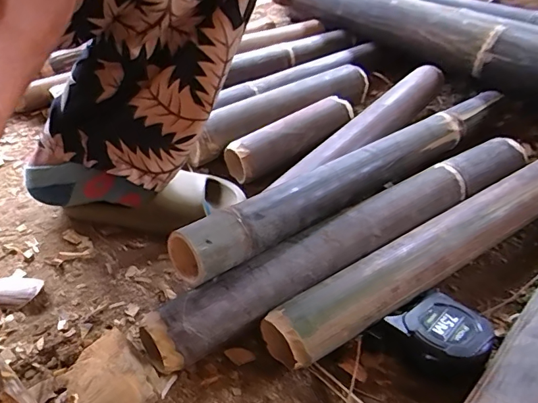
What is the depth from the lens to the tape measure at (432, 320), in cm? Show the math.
Edges: (403, 309), (490, 351)
Actual size parallel to the image plane ≈ 9.2 cm
Size in pixels = √((490 - 403)² + (351 - 309)²) = 97 px
Focal length ≈ 450 px
Distance = focal length · actual size / size in pixels = 450 · 9.2 / 97 = 42.7 cm
